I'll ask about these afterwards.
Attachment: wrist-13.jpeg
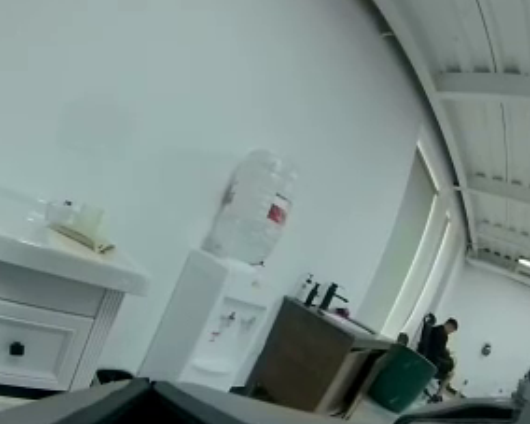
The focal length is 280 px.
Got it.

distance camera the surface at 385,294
Approximately 312.7cm.
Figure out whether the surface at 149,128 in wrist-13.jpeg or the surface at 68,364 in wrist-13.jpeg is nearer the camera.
The surface at 68,364 in wrist-13.jpeg.
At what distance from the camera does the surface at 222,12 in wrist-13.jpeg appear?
Approximately 113.1cm.
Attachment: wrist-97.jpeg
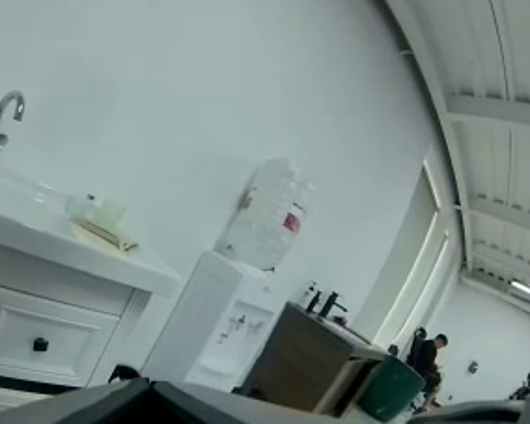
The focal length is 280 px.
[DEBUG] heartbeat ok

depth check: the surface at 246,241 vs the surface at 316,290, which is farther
The surface at 316,290.
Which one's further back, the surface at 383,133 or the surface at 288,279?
The surface at 383,133.
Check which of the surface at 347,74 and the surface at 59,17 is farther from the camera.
The surface at 347,74.
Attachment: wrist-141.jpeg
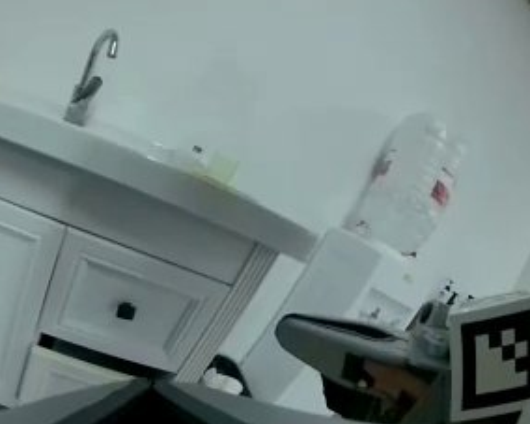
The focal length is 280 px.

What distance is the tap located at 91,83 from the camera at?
Approximately 57.0cm.
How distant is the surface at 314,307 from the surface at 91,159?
Approximately 85.9cm.
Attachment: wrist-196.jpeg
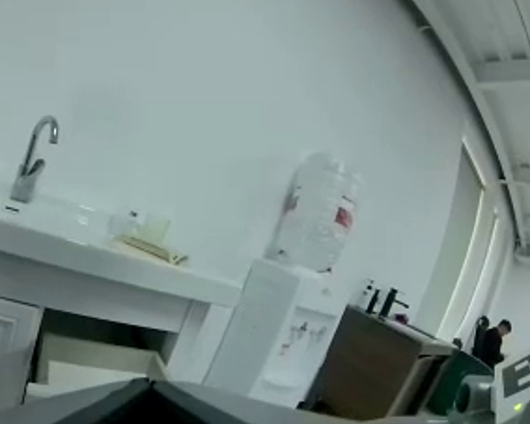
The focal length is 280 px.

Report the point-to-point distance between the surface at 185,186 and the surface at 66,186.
Approximately 41.3cm.
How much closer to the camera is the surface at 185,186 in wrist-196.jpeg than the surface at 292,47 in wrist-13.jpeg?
47.5cm.
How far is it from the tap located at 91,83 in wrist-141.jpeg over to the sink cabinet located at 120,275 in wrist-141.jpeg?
Approximately 49.7cm.
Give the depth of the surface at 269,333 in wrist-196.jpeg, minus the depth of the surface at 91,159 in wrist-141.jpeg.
69.5cm.
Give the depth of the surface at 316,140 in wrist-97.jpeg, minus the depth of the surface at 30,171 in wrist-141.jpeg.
130.1cm.
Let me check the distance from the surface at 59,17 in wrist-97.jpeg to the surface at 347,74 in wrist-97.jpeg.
Approximately 154.7cm.
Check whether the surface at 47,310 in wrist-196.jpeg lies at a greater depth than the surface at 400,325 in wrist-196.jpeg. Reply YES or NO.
NO.
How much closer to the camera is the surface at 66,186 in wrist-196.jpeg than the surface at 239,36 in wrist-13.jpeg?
49.3cm.
